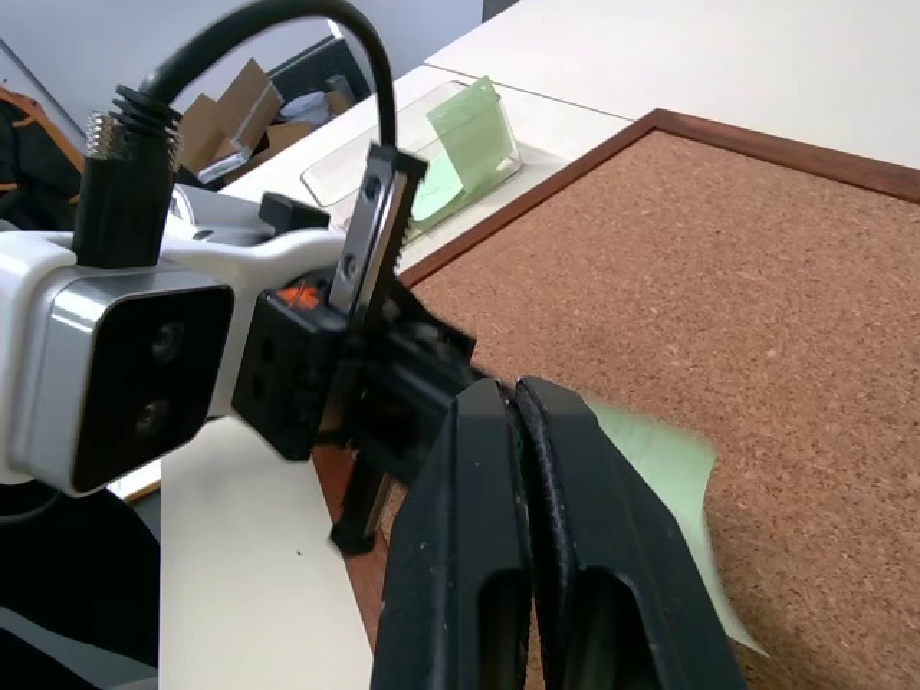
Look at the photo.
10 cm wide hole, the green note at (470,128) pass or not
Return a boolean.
true
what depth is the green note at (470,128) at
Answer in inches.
15.3
